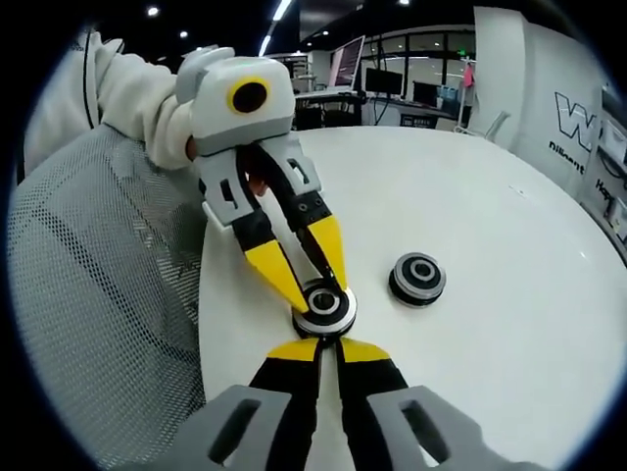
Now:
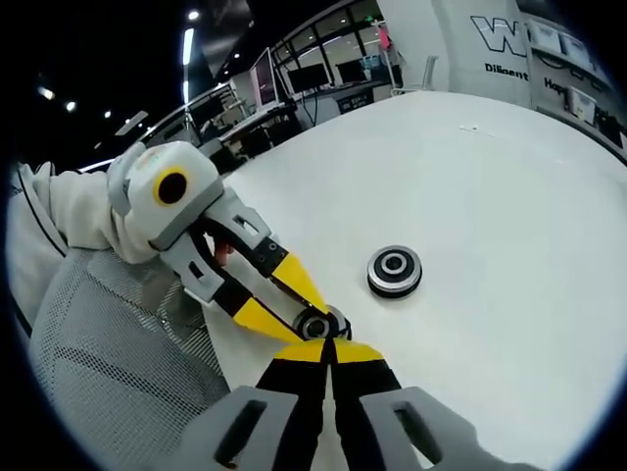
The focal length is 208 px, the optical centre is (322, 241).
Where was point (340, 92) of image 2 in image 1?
[407, 108]
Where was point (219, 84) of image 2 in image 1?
[298, 52]
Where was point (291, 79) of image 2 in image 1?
[367, 76]
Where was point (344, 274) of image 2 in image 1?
[367, 261]
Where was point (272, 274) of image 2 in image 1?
[308, 227]
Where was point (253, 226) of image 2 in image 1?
[304, 175]
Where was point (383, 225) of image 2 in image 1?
[418, 234]
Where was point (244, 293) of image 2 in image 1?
[268, 233]
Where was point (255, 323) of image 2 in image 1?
[266, 267]
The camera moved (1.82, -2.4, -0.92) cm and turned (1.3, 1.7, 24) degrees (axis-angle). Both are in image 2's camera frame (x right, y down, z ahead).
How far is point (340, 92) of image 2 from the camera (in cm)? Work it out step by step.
Match in image 1: (407, 108)
Lens distortion: too large to triangulate
Estimated depth ≈ 168.8 cm
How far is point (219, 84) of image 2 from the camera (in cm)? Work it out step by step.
Match in image 1: (298, 52)
Lens distortion: too large to triangulate
Estimated depth ≈ 370.8 cm
